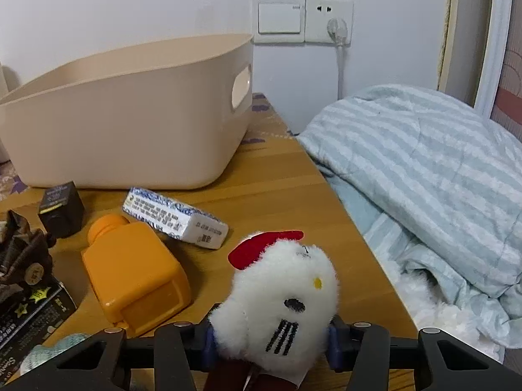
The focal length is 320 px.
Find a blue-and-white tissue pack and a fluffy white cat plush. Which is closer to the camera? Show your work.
Blue-and-white tissue pack: pixel (177, 217), depth ~ 18.8 cm
Fluffy white cat plush: pixel (283, 296), depth ~ 11.4 cm
Comparison: 11.4 < 18.8
Closer: fluffy white cat plush
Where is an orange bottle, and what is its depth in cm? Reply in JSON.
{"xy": [135, 271], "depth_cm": 16.0}
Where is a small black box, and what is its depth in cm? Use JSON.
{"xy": [61, 208], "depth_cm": 22.1}
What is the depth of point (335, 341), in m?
0.104
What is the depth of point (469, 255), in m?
0.246
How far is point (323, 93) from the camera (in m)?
0.523
